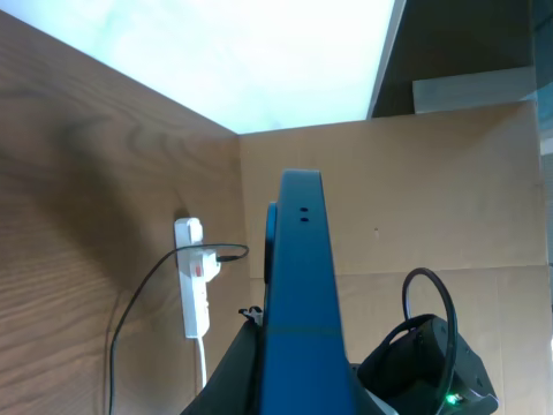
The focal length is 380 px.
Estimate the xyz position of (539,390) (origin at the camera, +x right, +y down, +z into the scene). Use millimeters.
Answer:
(652, 453, 894)

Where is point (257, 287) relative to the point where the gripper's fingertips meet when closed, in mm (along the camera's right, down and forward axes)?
(-55, 192, 965)

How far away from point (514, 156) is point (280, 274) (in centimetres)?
99.0

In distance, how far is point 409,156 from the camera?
934 mm

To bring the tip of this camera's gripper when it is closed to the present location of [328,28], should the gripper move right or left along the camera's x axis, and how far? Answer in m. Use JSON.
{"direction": "right", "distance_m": 0.057}

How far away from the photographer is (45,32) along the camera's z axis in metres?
0.385

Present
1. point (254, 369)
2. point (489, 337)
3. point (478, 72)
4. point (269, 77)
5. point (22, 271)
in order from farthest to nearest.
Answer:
point (478, 72), point (489, 337), point (269, 77), point (22, 271), point (254, 369)

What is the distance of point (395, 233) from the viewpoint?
37.62 inches

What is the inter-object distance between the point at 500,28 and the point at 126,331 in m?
2.536

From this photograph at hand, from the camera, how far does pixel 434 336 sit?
0.792ft

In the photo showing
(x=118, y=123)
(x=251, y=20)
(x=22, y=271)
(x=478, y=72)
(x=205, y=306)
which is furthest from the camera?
(x=478, y=72)

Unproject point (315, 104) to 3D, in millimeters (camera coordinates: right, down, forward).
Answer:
(80, -212, 769)

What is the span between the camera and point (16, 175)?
1.117 feet

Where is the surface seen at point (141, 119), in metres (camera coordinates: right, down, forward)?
(-0.199, -0.130, 0.558)

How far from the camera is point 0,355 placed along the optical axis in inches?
12.28

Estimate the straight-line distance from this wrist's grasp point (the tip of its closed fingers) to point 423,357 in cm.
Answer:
18.3

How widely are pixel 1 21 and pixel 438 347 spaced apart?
442 millimetres

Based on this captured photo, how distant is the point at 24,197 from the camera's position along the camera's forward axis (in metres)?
0.347

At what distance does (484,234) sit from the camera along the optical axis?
90.6 cm

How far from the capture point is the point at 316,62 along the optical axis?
1.733 ft

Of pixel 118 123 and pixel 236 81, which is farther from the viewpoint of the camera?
pixel 236 81

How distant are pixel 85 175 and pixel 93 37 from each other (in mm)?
150

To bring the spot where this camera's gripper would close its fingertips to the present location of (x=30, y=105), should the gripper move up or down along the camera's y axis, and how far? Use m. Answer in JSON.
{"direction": "up", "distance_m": 0.131}

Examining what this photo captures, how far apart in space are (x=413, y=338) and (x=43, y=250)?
0.338m

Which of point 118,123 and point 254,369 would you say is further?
point 118,123

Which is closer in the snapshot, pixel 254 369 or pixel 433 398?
pixel 254 369

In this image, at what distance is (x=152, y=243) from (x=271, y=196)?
50.4 cm
